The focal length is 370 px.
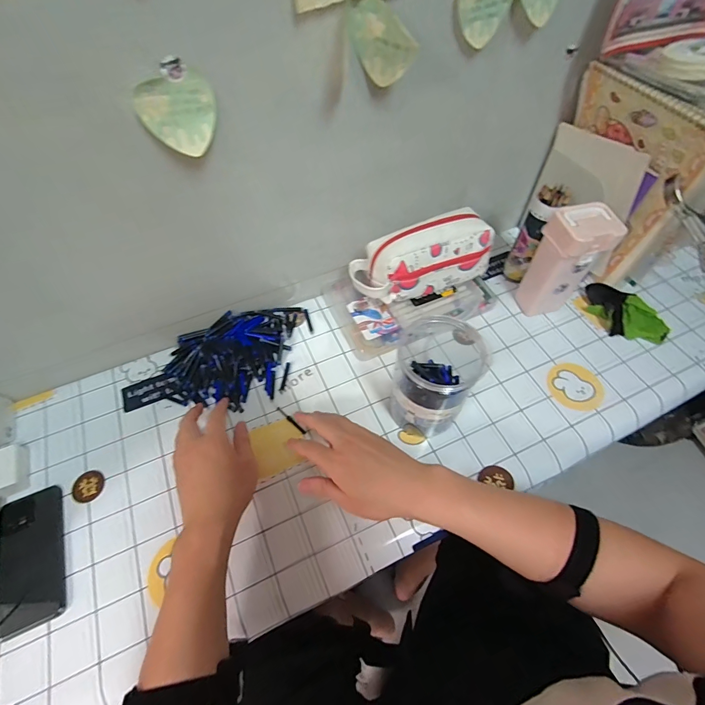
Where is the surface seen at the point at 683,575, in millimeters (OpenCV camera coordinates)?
(281, 189, 314)

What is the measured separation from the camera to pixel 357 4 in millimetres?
354

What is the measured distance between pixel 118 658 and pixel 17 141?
1.800 ft

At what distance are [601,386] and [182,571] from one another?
0.599 meters

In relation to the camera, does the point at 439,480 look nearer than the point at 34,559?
Yes

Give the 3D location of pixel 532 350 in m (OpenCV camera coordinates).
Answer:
(0.290, -0.004, 0.599)

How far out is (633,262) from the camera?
0.603 meters

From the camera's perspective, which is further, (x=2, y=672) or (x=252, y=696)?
(x=252, y=696)

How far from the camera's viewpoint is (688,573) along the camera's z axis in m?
0.314

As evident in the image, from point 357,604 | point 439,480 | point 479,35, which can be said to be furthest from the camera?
point 357,604

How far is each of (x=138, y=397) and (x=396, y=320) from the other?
16.16 inches

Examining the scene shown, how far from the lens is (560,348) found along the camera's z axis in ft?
1.967

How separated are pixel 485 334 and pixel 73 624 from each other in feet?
2.147

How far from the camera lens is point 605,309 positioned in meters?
0.624

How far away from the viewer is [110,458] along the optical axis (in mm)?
505

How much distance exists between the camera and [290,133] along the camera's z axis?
1.724 ft

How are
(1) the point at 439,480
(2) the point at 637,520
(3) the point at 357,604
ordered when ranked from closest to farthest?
(1) the point at 439,480 → (3) the point at 357,604 → (2) the point at 637,520

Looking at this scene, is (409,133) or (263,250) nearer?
(409,133)

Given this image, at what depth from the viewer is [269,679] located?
0.518 meters

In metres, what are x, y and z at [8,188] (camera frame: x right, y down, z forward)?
(-0.368, -0.175, 0.396)

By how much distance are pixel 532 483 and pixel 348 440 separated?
26.5cm

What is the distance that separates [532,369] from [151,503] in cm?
57.3

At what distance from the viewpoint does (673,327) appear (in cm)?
62.2
